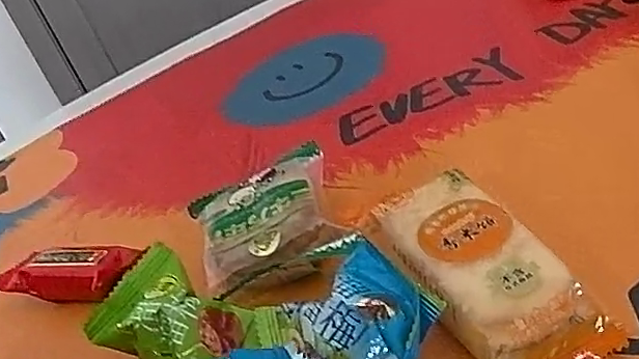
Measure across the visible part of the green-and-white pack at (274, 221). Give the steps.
True size ≈ 4.7 cm
Edge pixels: (202, 249), (321, 204)
Apparent size = sqrt((321 - 202)^2 + (249 - 204)^2) = 127 px
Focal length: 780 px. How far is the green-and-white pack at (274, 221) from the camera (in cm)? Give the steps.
Depth = focal length * true size / apparent size = 780 * 4.7 / 127 = 28.9 cm
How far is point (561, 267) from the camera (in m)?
0.20
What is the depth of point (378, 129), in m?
0.34
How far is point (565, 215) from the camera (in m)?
0.25
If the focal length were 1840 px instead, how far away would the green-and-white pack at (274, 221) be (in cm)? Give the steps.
Depth = focal length * true size / apparent size = 1840 * 4.7 / 127 = 68.1 cm
